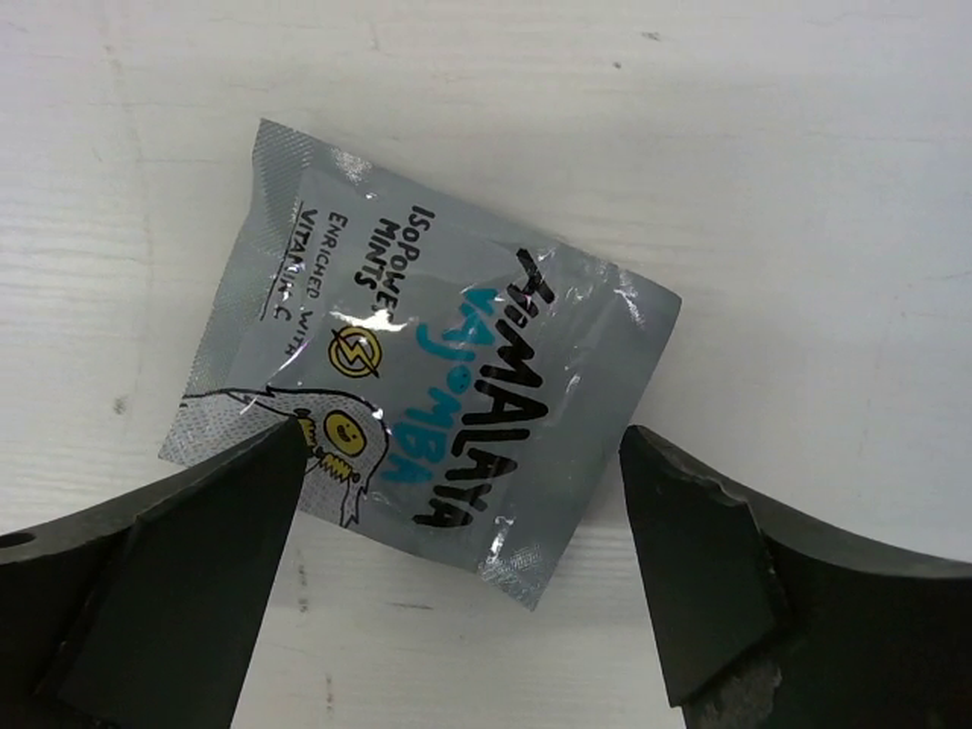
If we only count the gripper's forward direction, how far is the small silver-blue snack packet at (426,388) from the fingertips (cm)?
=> around 0.8 centimeters
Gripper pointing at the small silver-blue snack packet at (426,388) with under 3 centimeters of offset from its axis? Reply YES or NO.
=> YES
